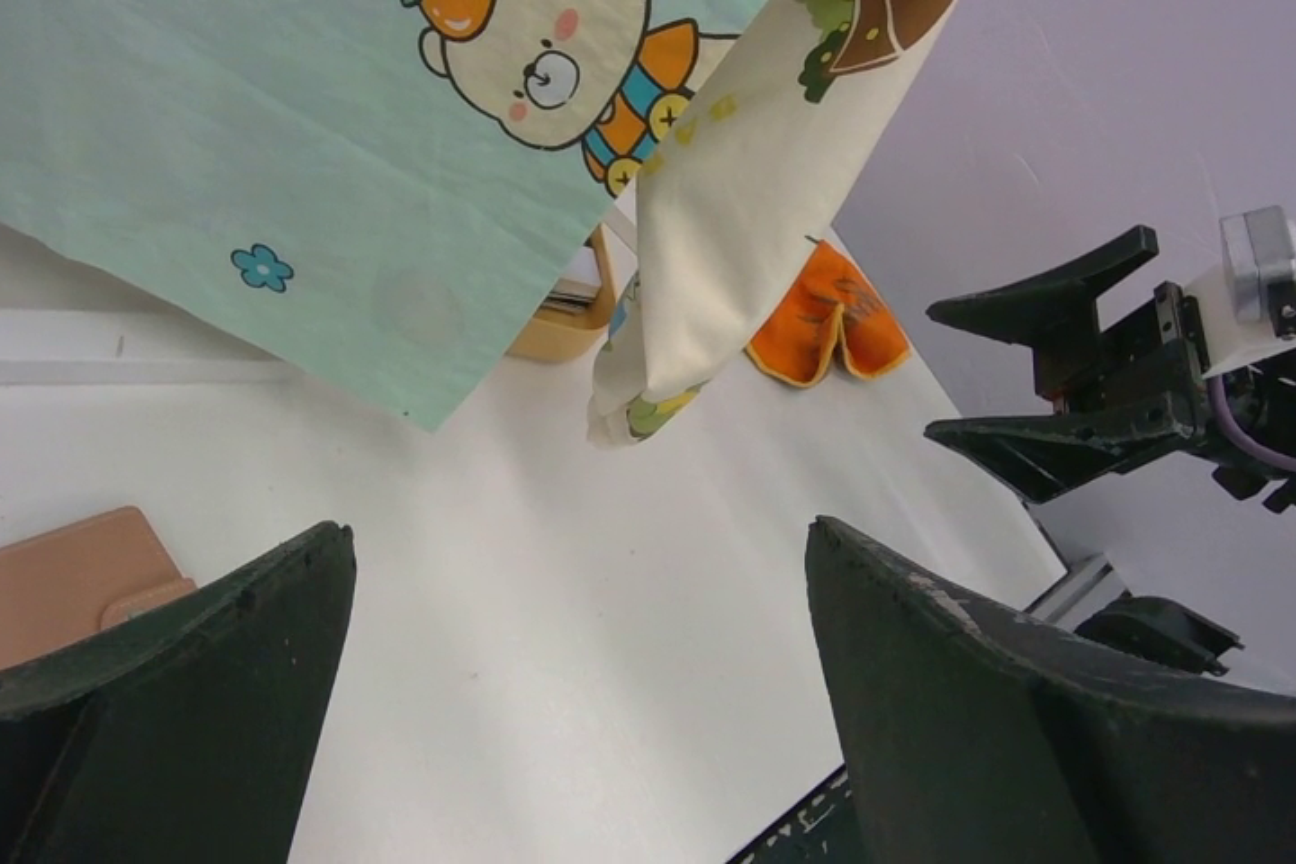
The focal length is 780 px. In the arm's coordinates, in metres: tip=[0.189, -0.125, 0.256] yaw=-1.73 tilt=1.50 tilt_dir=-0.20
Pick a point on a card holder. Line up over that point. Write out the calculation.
Card holder: pixel (45, 584)
Where the gripper would land: (303, 775)
Offset right in the image ≈ -0.114 m
Offset up in the image ≈ 0.057 m
Image right, in the arm's axes = (cos(yaw), sin(yaw)) = (cos(-1.73), sin(-1.73)) = (-0.159, -0.987)
Image up, in the arm's axes = (-sin(yaw), cos(yaw)) = (0.987, -0.159)
Move = offset right × image right + offset up × image up = -0.114 × (-0.159, -0.987) + 0.057 × (0.987, -0.159) = (0.074, 0.103) m
Goal = tip + move = (0.189, -0.125) + (0.074, 0.103) = (0.263, -0.022) m
Length of the move = √(0.074² + 0.103²) = 0.127 m
Lined up to begin with (within 0.02 m)? 0.127 ≥ 0.02, so no
